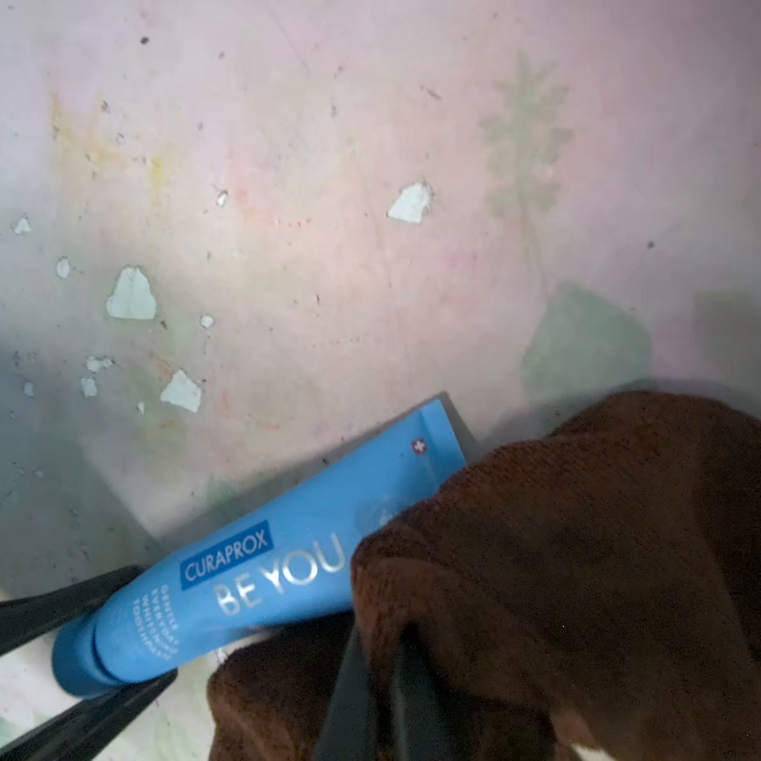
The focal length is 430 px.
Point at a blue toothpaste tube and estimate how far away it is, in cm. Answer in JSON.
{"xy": [267, 574], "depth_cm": 11.7}
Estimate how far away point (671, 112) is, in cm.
10.1
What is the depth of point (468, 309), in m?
0.119
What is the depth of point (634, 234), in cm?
10.6
